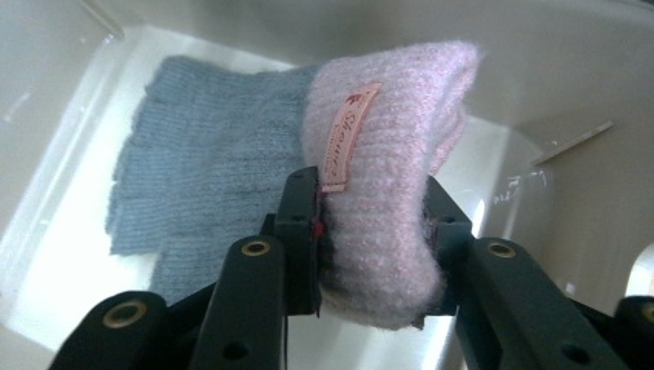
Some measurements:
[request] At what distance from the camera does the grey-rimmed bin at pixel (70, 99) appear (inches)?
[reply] 7.2 inches
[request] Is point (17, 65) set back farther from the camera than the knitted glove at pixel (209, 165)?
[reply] Yes
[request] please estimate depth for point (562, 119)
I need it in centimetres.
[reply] 13.8 centimetres
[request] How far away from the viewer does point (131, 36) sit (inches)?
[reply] 7.4 inches
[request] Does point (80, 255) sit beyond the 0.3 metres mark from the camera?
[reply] No
